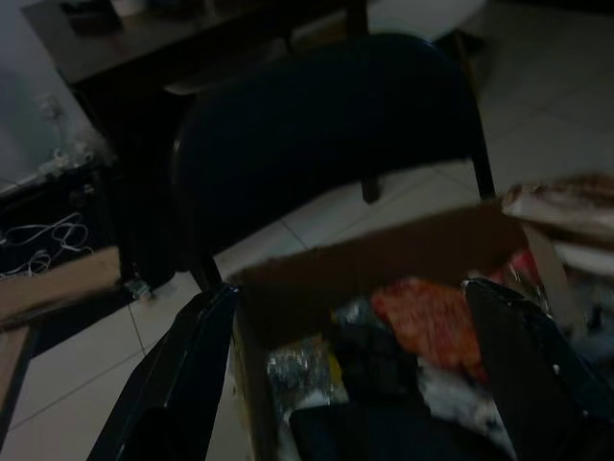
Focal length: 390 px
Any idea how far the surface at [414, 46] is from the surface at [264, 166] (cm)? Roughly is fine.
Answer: That's roughly 25 cm.
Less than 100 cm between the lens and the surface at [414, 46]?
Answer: yes
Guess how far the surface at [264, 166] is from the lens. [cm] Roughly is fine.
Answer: About 51 cm.
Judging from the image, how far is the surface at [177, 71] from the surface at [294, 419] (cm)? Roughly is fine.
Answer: About 70 cm.
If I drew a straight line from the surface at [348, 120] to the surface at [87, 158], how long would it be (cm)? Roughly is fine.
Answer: 142 cm or so.
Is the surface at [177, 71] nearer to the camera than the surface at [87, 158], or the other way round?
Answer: The surface at [177, 71] is nearer the lens.
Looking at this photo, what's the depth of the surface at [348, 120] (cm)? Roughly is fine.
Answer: About 52 cm.
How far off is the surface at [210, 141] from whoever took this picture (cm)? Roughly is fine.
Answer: 48 cm or so.
